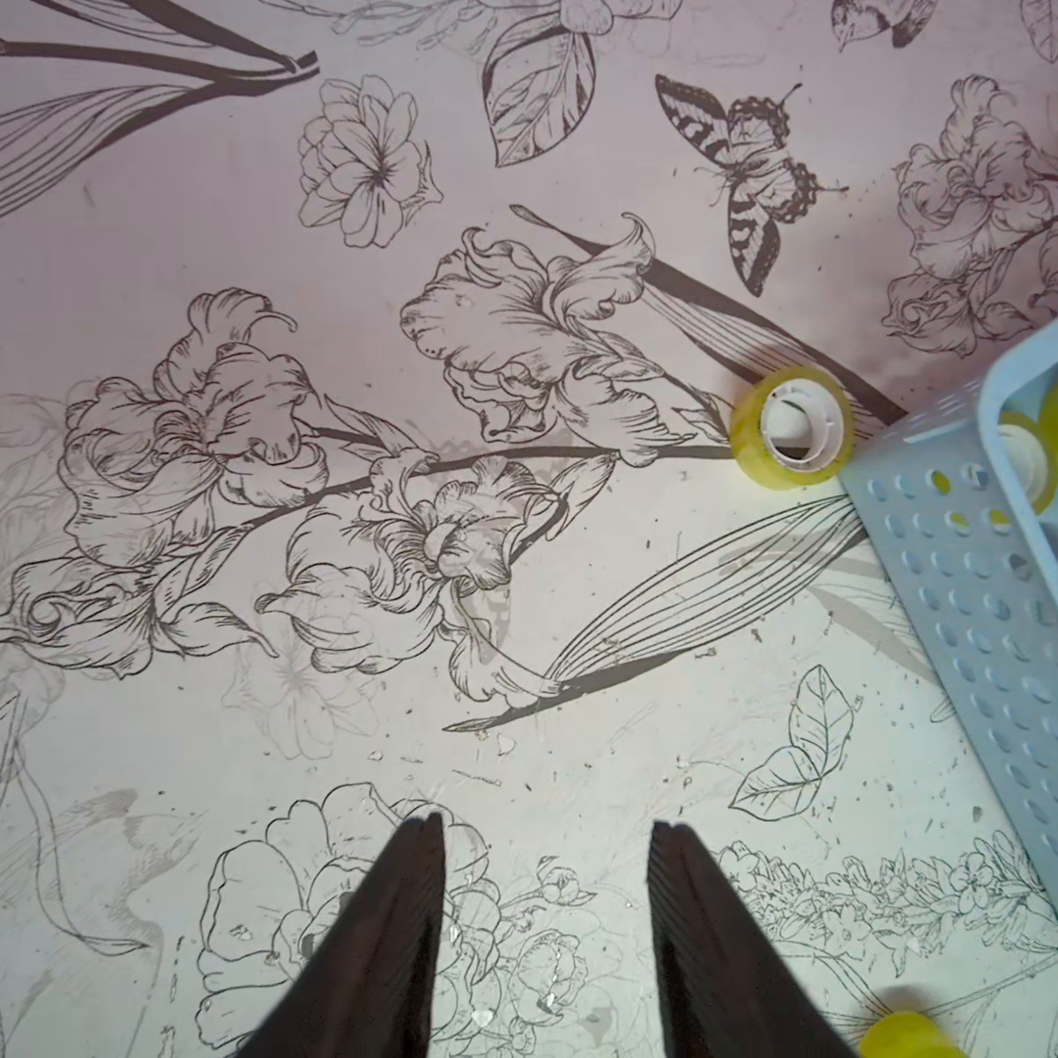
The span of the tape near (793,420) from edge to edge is 4.9 centimetres.
